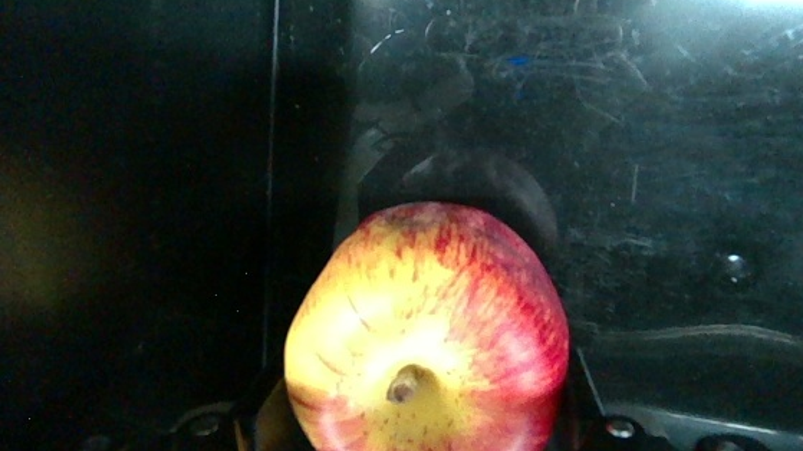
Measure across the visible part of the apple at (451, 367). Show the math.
True span: about 6.5 cm
Edge pixels: (314, 285), (553, 429)
Apparent span = sqrt((553 - 314)^2 + (429 - 285)^2) = 279 px
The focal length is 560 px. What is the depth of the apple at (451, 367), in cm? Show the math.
Depth = focal length * true span / apparent span = 560 * 6.5 / 279 = 13.0 cm
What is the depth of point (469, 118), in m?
0.169
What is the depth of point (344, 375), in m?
0.122
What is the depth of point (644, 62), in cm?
15.8
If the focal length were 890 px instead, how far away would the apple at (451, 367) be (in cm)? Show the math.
Depth = focal length * true span / apparent span = 890 * 6.5 / 279 = 20.7 cm
